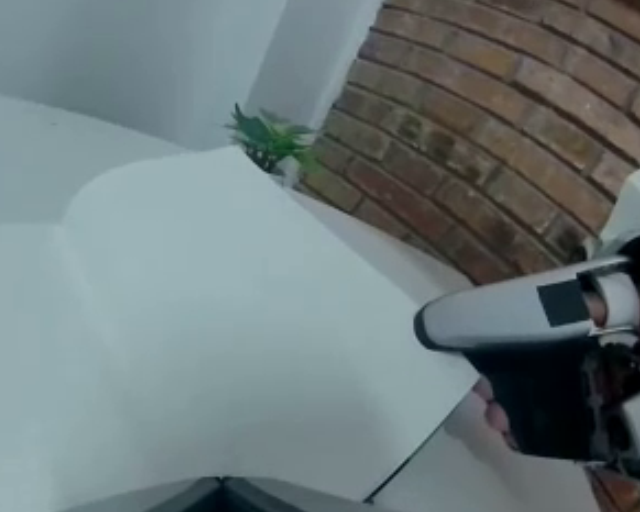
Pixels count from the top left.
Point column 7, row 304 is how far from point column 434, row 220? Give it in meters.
Close to 0.615 m.
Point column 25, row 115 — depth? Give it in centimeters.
Looks like 29.1 cm.
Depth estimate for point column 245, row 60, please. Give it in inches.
It's about 22.6 in away.
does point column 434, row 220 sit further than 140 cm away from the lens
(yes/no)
No.
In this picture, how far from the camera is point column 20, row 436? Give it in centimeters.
That's 7.1 cm.
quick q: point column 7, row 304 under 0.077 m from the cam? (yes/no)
No.
